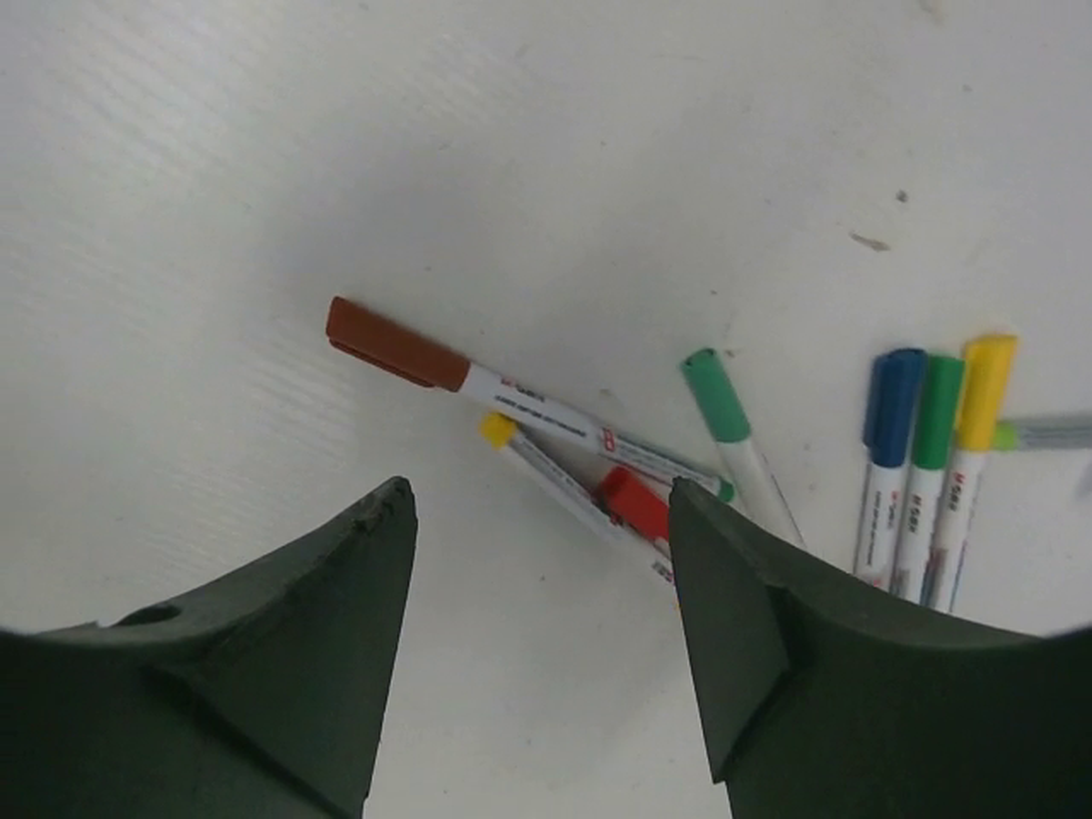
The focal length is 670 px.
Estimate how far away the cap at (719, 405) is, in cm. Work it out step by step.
Actual span ≈ 3.2 cm
Edges: (696, 354), (736, 441)
Apparent span = √((736 − 696)² + (441 − 354)²) = 96 px
Depth = focal length × actual span / apparent span = 670 × 3.2 / 96 = 22.3 cm
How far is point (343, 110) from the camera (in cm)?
17.3
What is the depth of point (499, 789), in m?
0.257
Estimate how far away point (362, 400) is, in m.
0.199
